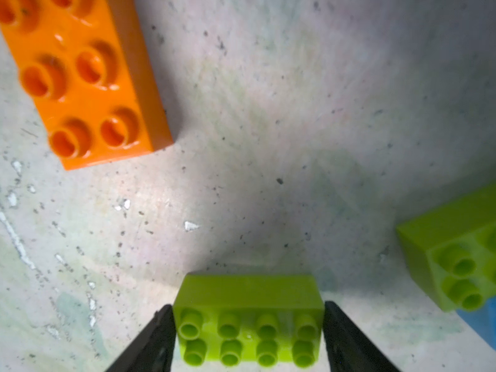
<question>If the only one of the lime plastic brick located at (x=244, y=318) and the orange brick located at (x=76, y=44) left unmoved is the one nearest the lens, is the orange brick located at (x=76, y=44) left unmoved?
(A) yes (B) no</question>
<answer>(A)</answer>
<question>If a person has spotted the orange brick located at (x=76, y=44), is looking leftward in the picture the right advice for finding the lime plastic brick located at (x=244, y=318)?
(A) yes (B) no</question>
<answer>(B)</answer>
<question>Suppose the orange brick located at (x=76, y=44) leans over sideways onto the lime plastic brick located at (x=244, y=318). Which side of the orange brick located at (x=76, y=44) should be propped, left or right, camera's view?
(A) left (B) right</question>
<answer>(B)</answer>
